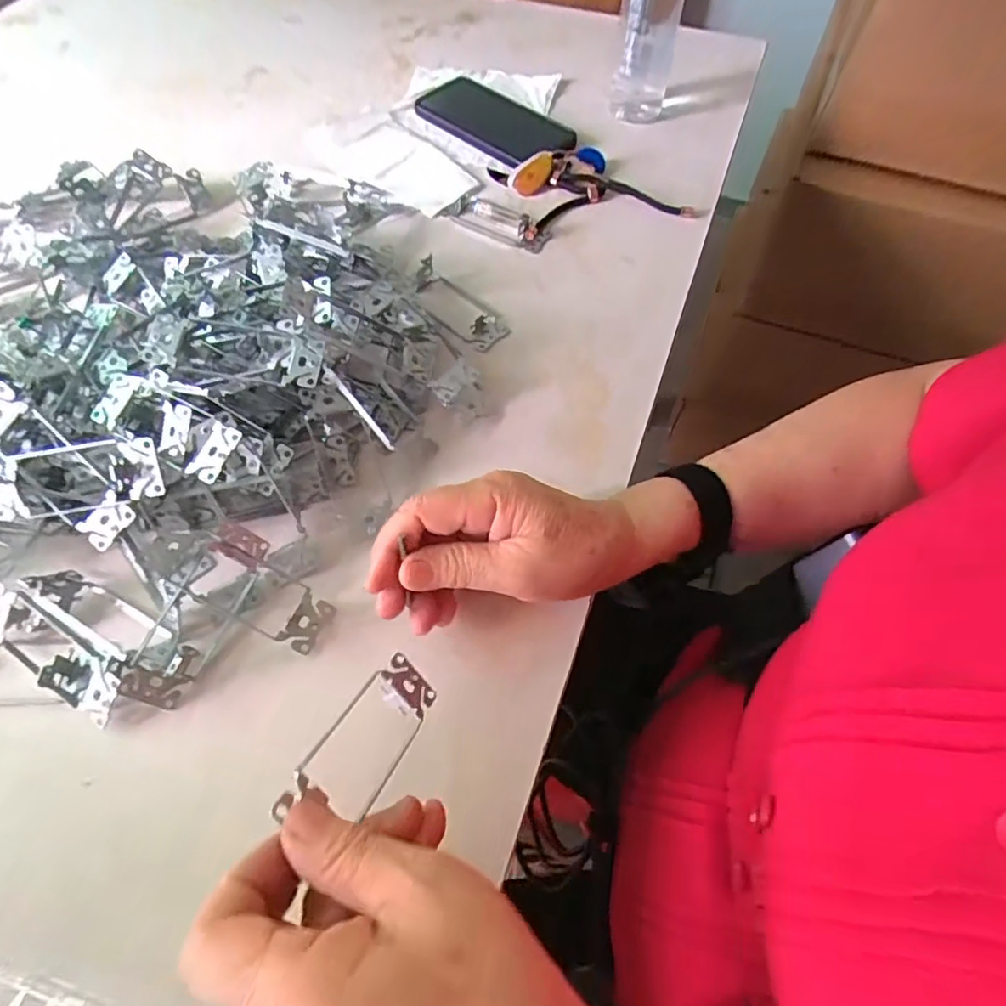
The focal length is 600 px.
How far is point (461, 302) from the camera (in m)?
0.47
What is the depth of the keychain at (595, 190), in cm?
56.2
